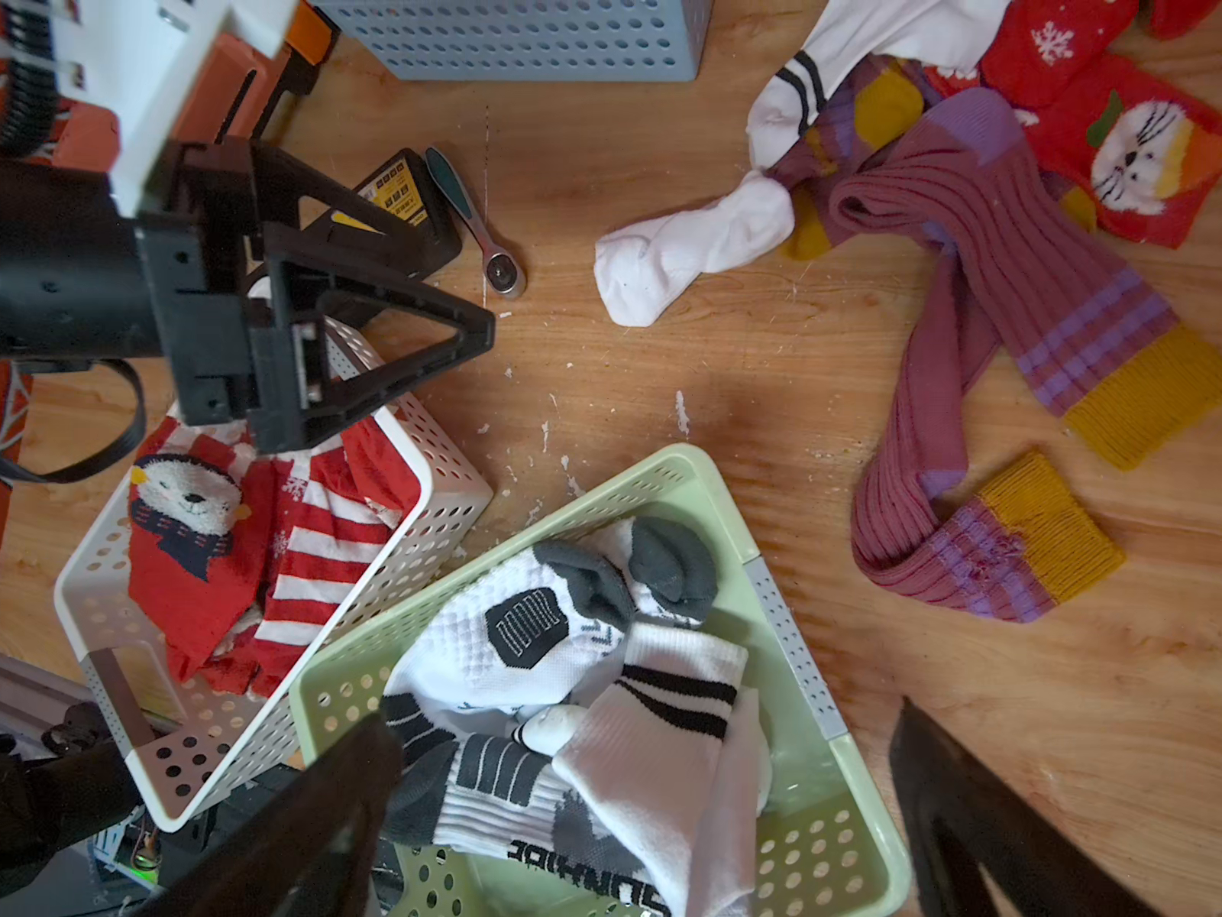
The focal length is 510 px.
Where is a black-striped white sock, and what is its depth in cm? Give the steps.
Location: (638, 759)
Edges: (563, 747), (713, 780)
Size in pixels = √((713 − 563)² + (780 − 747)²) = 154 px
Actual size ≈ 7.5 cm
Depth = focal length × actual size / size in pixels = 510 × 7.5 / 154 = 24.8 cm
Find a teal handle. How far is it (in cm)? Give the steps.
Location: (439, 166)
Edges: (427, 148), (470, 219)
Size in pixels = √((470 − 427)² + (219 − 148)²) = 83 px
Actual size ≈ 7.0 cm
Depth = focal length × actual size / size in pixels = 510 × 7.0 / 83 = 43.0 cm
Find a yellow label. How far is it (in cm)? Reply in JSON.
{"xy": [393, 192], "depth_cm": 40.6}
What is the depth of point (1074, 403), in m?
0.282
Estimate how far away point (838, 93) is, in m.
0.321
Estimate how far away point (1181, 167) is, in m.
0.276
